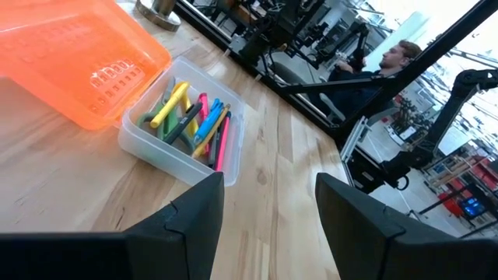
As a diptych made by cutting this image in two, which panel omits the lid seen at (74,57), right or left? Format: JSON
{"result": "right"}
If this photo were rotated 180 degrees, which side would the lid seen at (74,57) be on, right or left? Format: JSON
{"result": "right"}
